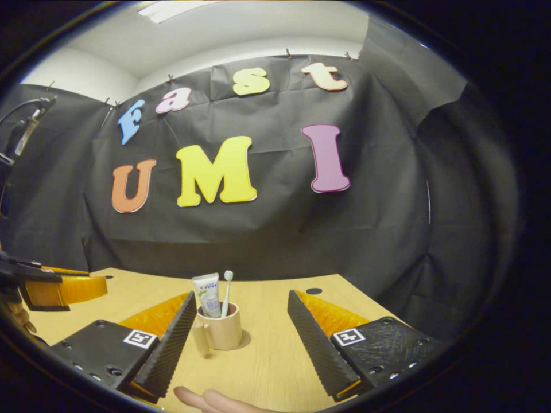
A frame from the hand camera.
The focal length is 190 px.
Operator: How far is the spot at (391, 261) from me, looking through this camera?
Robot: It's roughly 597 mm from the lens.
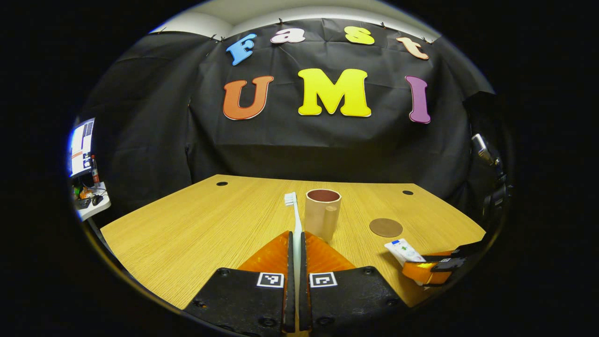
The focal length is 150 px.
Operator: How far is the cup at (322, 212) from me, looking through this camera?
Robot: It's roughly 250 mm from the lens.
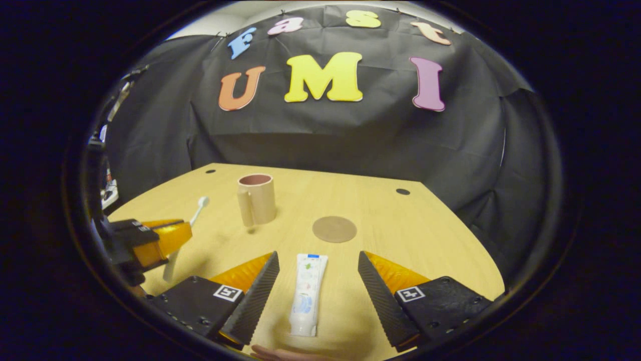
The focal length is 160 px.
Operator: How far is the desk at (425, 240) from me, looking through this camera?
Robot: It's roughly 268 mm from the lens.
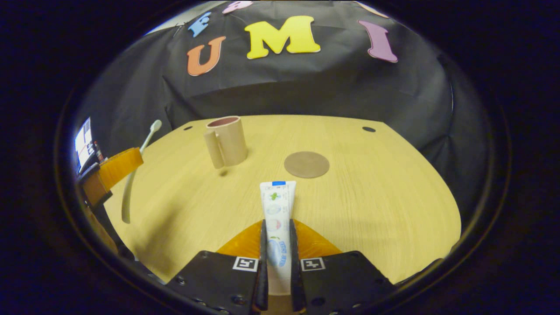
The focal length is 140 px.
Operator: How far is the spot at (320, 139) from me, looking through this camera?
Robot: It's roughly 380 mm from the lens.
